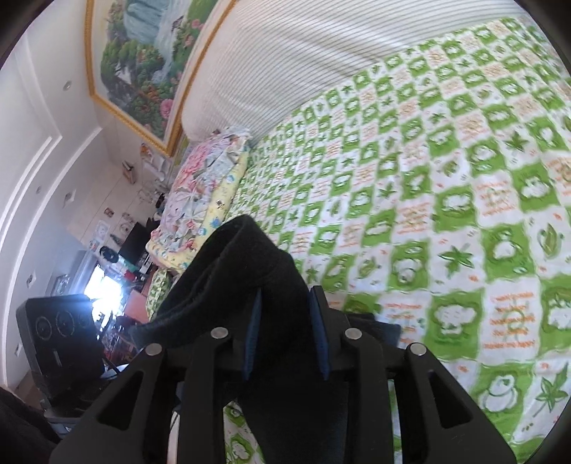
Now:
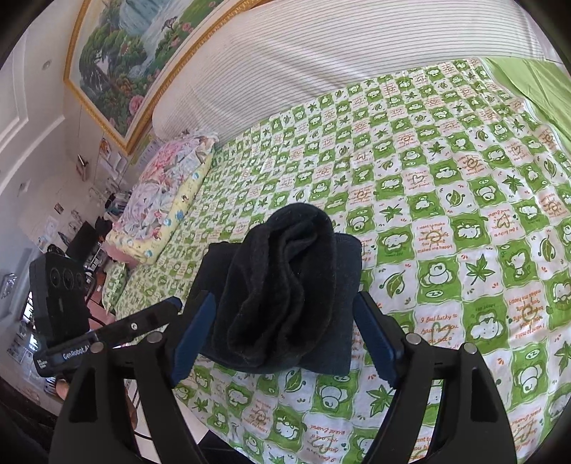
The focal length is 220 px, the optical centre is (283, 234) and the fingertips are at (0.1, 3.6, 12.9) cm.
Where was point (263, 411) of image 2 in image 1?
out of view
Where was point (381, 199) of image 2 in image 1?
[442, 230]
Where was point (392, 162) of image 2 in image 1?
[456, 164]
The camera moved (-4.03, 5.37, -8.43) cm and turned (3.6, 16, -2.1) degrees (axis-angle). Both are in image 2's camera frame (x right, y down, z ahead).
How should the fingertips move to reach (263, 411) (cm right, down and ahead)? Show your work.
Match in image 1: out of view, so can't triangulate
Depth ≈ 16.4 cm
Right of the camera ≈ -2.0 cm
Down from the camera ≈ 17.5 cm
From the fingertips = (right, down, depth) − fingertips = (-2.0, 17.5, 16.4) − (0.1, 3.6, 12.9) = (-2.1, 13.9, 3.5) cm
Would closing now pinch that exact spot? no
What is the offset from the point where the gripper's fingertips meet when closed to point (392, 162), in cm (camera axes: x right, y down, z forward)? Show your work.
Match in image 1: (456, 164)
Lens distortion: noticeable, but triangulation still works here
With the camera's turn undone = (456, 164) rotated by (-3.6, -16, 2.1) degrees = (373, 193)
Parallax in y = 193 − 162 = 31 px
Pixels from centre = 193 − 234 = -41 px
Depth = (focal length × move down − pixels from centre × move ahead) / parallax = (220 × 5.37 − (-41) × (-8.43)) / 31 = (1181.4 − 345.63) / 31 = 835.77 / 31 = 27.0 cm
Right of the camera ≈ 15.3 cm
Down from the camera ≈ -10.1 cm
From the fingertips = (right, down, depth) − fingertips = (15.3, -10.1, 27.0) − (0.1, 3.6, 12.9) = (15.2, -13.7, 14.1) cm
Would closing now pinch that exact spot? no
